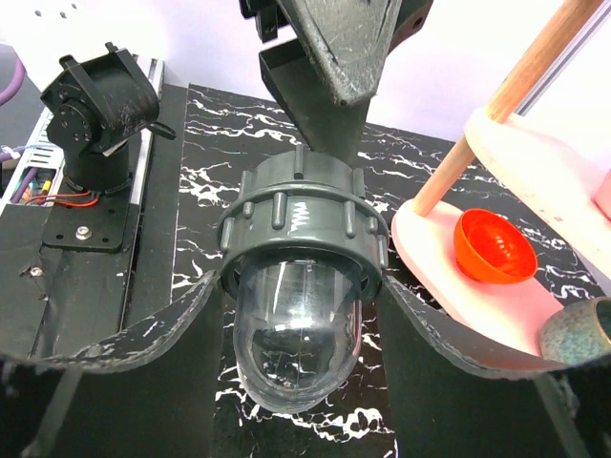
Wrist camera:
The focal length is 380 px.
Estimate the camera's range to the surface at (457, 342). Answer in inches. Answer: 3.2 inches
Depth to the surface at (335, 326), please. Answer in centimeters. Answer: 11.8 centimeters
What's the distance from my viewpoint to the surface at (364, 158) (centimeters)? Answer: 65.2 centimeters
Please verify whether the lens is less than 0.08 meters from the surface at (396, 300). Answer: no
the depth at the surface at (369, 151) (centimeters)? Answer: 67.4 centimeters
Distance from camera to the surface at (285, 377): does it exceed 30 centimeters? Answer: no
